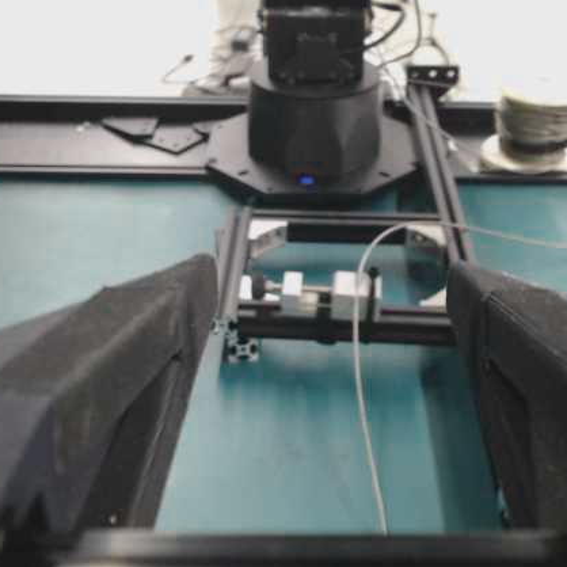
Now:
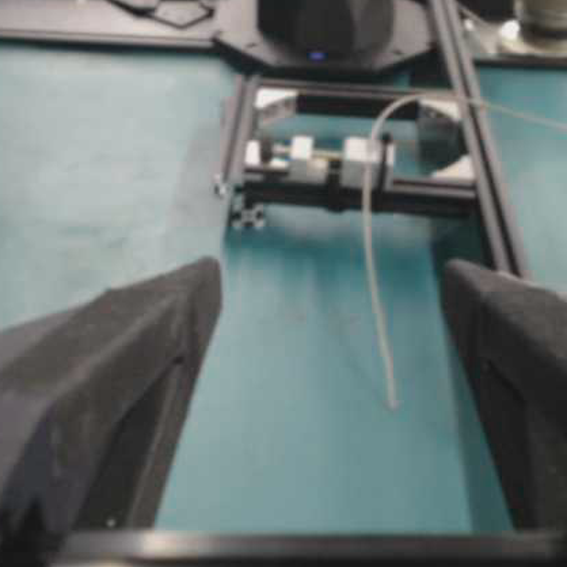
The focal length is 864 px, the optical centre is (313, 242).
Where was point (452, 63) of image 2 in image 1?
[436, 183]
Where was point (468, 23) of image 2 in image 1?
[451, 144]
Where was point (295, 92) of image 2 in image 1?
[285, 222]
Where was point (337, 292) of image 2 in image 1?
[330, 425]
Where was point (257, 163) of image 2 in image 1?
[250, 299]
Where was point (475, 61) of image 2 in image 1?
[458, 180]
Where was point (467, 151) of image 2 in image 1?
hidden
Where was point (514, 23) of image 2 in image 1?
[495, 139]
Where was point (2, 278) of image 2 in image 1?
hidden
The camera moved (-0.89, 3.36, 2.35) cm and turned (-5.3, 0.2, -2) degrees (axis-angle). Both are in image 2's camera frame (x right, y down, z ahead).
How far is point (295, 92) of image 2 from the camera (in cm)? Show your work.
In image 1: (285, 222)
Lens distortion: small
Without the rotation = (285, 222) rotated by (5.3, -0.2, 2) degrees = (284, 141)
Disparity in y = 141 − 92 = 49 px
Pixels from centre = 141 − 242 = -101 px
Depth = (focal length × move down − pixels from centre × move ahead) ÷ disparity = (864 × 3.36 − (-101) × 2.35) ÷ 49 = (2903.04 − (-237.35)) ÷ 49 = 3140.39 ÷ 49 = 64.1 cm
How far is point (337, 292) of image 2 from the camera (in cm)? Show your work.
In image 1: (330, 425)
Lens distortion: small
Without the rotation = (330, 425) rotated by (5.3, -0.2, 2) degrees = (322, 343)
Disparity in y = 343 − 292 = 51 px
Pixels from centre = 343 − 242 = 101 px
Depth = (focal length × move down − pixels from centre × move ahead) ÷ disparity = (864 × 3.36 − 101 × 2.35) ÷ 51 = (2903.04 − 237.35) ÷ 51 = 2665.69 ÷ 51 = 52.3 cm
